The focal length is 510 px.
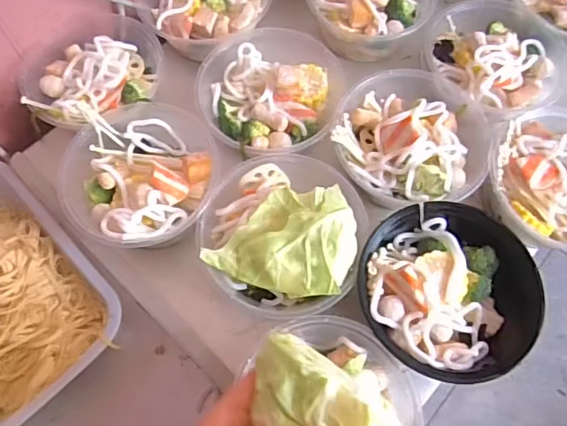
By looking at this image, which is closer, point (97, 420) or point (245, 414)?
point (245, 414)

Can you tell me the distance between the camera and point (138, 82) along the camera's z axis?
0.602 metres

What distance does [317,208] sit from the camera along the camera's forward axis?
19.44 inches

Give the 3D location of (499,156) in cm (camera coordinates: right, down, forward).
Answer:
(22.7, -6.1, 54.3)

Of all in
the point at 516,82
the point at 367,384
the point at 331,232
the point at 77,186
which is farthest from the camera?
the point at 516,82

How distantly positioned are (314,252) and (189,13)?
0.358 m

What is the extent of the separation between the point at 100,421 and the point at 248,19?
20.21 inches

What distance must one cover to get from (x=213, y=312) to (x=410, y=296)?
0.204 m

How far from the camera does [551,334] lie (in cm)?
164.1

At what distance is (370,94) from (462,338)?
0.277 metres

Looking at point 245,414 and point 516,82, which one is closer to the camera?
point 245,414

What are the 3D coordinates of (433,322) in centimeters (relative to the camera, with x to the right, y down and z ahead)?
(13.7, 10.0, 48.2)

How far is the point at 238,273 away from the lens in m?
0.494

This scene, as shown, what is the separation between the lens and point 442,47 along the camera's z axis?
0.618m

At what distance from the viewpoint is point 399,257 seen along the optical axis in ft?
1.698

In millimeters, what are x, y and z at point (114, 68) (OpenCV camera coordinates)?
(-199, -170, 590)

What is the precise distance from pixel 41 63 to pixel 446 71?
1.620ft

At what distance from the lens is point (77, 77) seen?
0.595 meters

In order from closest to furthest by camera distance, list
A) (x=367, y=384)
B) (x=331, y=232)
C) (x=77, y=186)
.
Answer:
1. (x=367, y=384)
2. (x=331, y=232)
3. (x=77, y=186)

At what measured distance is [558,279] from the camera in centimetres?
160.2

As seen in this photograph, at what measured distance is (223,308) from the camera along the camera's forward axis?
1.805 feet

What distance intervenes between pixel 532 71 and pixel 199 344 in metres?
0.492
